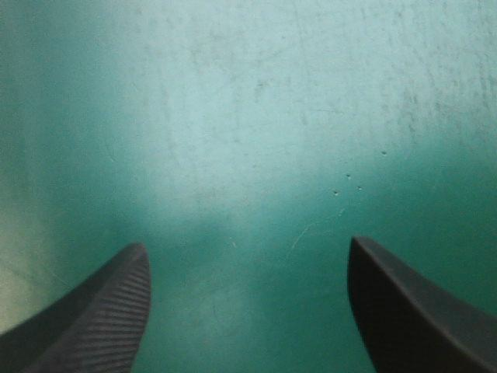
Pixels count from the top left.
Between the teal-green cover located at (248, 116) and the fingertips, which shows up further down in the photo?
the fingertips
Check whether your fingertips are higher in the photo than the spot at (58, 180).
no
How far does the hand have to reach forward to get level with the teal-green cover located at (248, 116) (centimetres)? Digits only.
12
